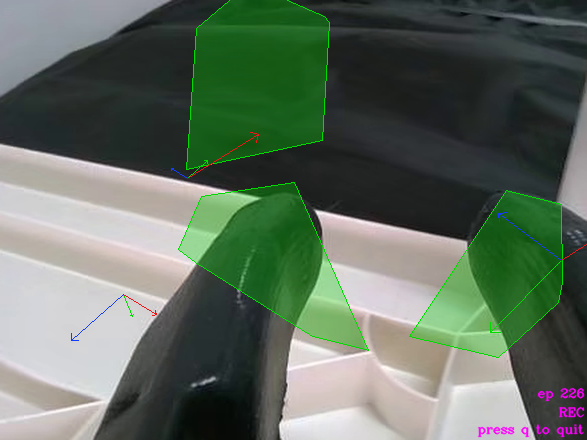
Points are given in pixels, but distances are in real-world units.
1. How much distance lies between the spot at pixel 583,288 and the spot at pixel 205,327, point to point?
4.4 cm
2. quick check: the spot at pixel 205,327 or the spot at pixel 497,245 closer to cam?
the spot at pixel 205,327
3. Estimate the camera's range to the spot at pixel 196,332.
6.2 cm
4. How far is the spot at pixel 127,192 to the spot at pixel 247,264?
27.3 cm
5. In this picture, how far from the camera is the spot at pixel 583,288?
6.2 cm
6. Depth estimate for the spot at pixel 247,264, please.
7.1 cm
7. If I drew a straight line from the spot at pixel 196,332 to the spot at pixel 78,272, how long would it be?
26.8 cm
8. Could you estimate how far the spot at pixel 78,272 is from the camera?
30.8 cm
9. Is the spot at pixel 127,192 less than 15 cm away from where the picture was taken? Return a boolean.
false
